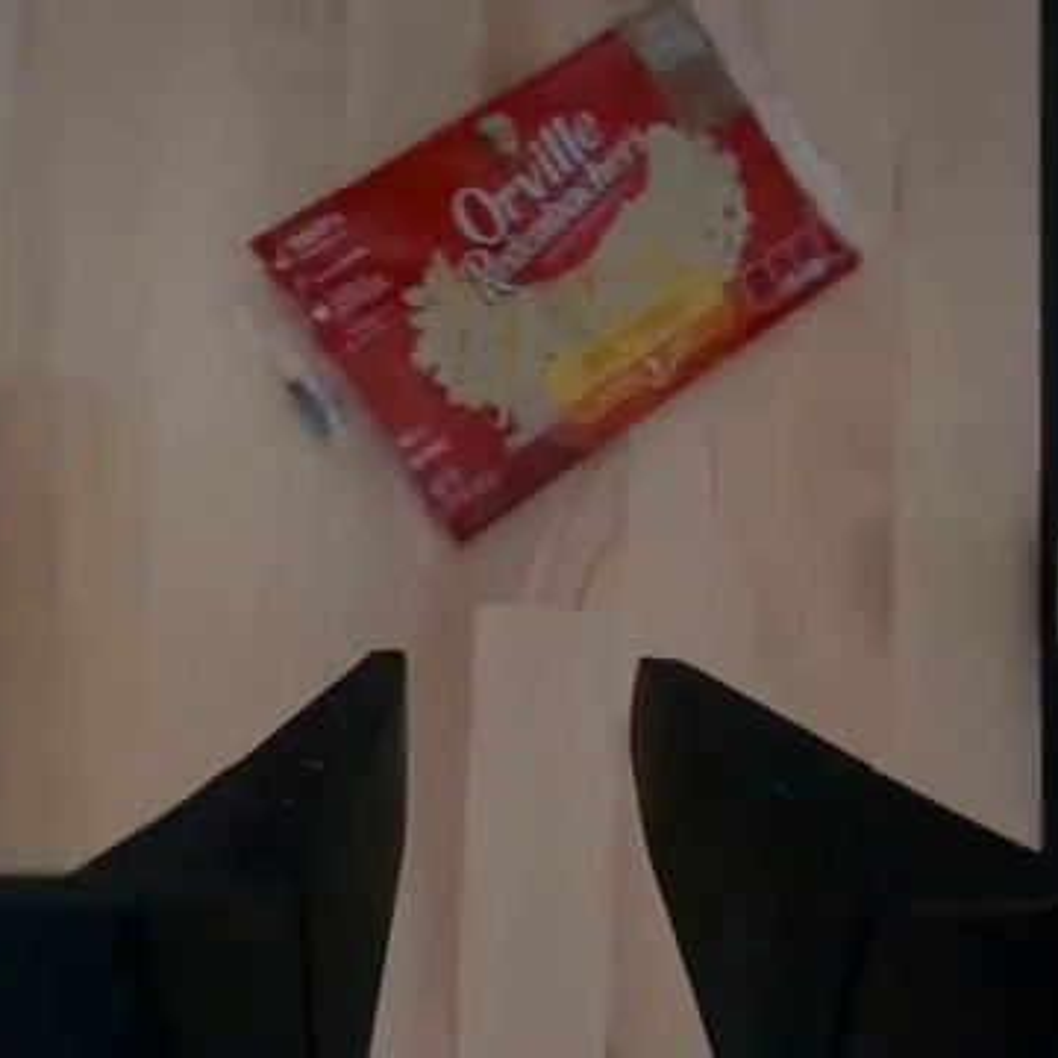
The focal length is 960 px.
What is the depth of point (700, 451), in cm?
30.1
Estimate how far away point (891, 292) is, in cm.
31.7
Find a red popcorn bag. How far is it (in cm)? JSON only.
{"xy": [551, 260], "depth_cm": 29.0}
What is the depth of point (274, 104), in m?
0.283
